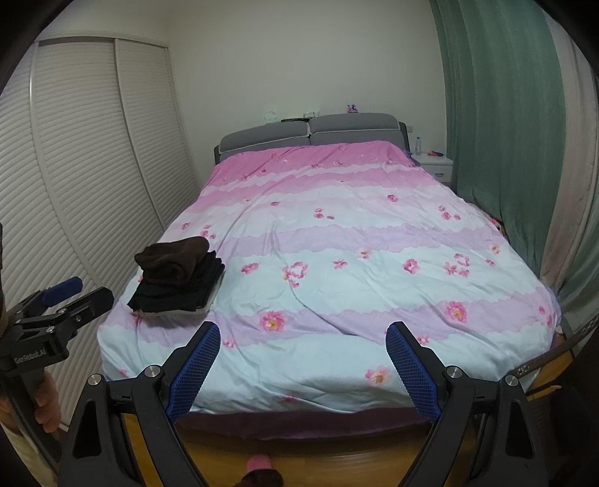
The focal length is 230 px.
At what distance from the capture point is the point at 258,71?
1679 millimetres

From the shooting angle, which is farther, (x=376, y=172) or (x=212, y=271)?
(x=376, y=172)

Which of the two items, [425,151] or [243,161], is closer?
[243,161]

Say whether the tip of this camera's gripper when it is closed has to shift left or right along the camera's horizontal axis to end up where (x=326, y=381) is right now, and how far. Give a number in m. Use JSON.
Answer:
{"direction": "right", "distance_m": 0.054}

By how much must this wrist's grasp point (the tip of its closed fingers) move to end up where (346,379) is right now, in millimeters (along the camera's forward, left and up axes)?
(339, -99, -241)

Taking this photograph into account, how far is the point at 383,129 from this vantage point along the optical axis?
69.48 inches

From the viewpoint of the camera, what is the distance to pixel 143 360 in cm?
52.7

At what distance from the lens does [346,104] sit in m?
1.85

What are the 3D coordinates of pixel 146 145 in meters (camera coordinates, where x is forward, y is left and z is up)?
(1.461, 1.320, 0.941)

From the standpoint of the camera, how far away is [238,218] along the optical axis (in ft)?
3.45

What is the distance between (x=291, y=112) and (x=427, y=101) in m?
1.39

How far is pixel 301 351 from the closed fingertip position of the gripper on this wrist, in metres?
0.45

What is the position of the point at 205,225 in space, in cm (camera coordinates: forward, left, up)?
(105.9, 47.5, 15.6)

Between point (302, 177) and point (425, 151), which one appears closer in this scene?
point (302, 177)

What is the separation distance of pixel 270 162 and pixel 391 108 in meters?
1.36

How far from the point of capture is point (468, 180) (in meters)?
1.58

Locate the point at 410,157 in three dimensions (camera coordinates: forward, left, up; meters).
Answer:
(1.852, -1.011, 0.931)

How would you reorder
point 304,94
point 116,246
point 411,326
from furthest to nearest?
1. point 304,94
2. point 116,246
3. point 411,326

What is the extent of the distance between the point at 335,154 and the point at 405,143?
2.606 ft

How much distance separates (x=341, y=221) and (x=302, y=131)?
1.39 metres

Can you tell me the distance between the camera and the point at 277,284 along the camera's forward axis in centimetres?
72.5

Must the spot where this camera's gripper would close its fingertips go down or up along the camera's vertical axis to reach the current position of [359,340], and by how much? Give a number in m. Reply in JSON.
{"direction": "down", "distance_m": 0.169}

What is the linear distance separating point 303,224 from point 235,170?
0.96 m

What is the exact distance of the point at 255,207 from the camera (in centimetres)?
110.0

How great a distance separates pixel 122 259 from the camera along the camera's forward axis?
126.1 centimetres

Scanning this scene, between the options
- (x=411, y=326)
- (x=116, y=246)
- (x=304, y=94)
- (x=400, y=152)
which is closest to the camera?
(x=411, y=326)

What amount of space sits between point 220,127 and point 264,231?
1781mm
